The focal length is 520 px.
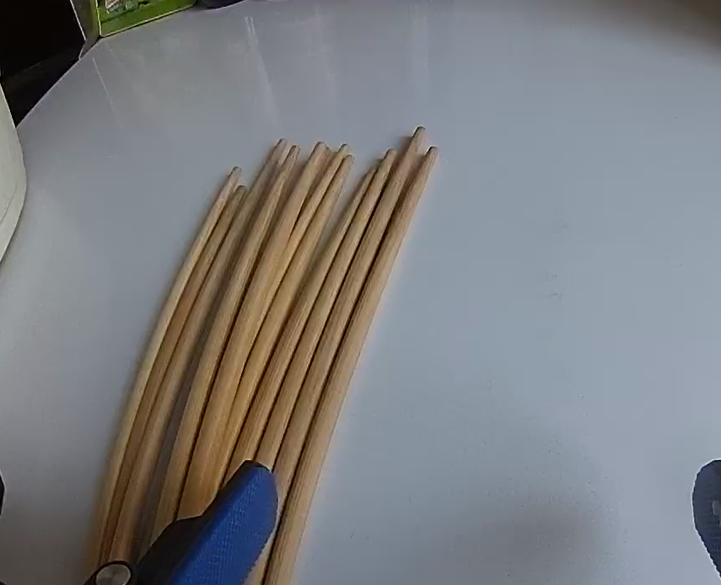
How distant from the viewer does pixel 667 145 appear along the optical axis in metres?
0.20

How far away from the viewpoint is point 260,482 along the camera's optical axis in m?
0.11

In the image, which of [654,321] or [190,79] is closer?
[654,321]

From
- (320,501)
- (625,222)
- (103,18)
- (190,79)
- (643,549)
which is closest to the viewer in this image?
(643,549)

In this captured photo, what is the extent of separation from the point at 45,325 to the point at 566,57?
0.31 m

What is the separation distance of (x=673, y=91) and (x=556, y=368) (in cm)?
19.5

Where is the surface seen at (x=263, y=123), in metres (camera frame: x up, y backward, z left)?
(0.089, -0.265, 0.055)

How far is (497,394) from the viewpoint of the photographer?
0.15 meters

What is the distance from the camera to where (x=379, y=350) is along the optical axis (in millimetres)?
164

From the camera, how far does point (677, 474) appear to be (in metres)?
0.12

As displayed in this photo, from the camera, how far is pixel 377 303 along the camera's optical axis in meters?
0.17

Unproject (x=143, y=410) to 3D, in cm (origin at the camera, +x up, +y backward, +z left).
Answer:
(-3.7, -16.3, 7.6)

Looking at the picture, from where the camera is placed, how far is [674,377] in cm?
13.7

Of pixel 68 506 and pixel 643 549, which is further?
pixel 68 506

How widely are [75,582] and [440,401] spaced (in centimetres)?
13.7

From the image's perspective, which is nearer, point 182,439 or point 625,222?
point 182,439

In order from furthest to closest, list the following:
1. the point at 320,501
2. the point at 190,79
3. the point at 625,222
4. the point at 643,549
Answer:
the point at 190,79 > the point at 625,222 > the point at 320,501 > the point at 643,549

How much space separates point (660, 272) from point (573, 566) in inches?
4.27

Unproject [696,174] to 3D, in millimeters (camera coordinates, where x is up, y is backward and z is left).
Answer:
(57, -191, -145)

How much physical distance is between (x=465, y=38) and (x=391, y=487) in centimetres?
27.2

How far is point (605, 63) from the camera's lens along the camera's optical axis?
0.843 ft

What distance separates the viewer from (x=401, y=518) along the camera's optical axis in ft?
0.43
